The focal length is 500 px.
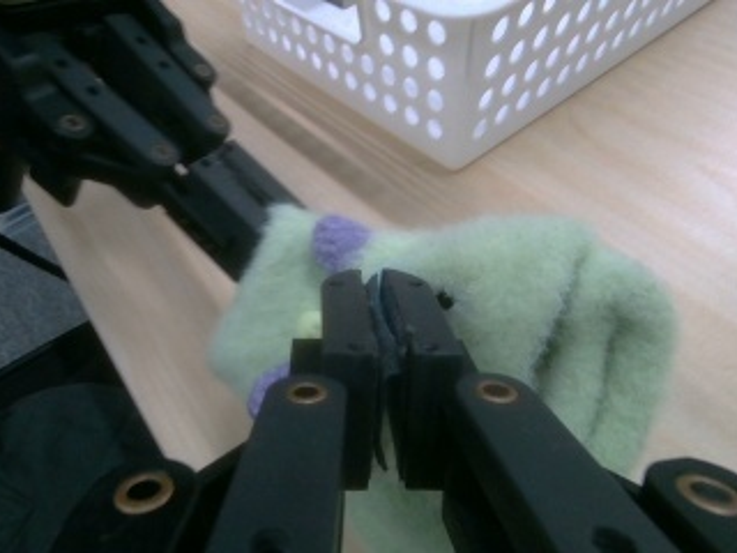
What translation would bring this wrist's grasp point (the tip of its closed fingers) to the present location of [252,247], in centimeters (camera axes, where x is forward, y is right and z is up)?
(2.7, -3.2, 1.5)

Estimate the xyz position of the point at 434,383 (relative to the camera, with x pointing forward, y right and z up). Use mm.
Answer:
(74, 9, -16)

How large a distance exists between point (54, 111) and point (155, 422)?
0.11m

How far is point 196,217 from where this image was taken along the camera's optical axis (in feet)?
0.46

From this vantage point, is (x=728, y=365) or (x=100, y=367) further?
(x=100, y=367)

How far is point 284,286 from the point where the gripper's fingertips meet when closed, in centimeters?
2.1

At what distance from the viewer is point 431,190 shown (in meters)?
0.24

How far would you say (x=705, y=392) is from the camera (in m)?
0.18

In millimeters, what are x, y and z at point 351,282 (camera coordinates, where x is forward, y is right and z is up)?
(98, -4, -1)

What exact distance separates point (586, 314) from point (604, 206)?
150mm

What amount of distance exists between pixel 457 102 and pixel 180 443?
0.17 m

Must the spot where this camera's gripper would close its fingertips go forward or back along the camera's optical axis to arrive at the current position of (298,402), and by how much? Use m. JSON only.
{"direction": "back", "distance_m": 0.048}

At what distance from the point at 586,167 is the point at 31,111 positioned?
229 mm

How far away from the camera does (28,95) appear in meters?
0.11

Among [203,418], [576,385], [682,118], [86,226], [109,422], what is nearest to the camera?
[576,385]

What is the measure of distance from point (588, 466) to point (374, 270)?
2.38 inches

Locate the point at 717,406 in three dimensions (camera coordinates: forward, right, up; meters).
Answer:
(0.176, 0.115, -0.043)

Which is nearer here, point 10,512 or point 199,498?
point 199,498

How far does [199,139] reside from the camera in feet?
0.49

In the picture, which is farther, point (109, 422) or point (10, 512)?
point (109, 422)

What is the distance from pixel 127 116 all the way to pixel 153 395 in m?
0.11

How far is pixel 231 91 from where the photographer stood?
30.4 centimetres

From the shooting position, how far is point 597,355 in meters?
0.11

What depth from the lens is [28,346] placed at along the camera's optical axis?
88.3 cm

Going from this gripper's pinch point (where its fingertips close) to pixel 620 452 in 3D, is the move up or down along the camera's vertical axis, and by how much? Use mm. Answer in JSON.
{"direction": "down", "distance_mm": 33}

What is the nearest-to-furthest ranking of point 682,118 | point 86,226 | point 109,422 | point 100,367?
1. point 86,226
2. point 682,118
3. point 109,422
4. point 100,367

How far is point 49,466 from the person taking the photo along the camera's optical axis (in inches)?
10.39
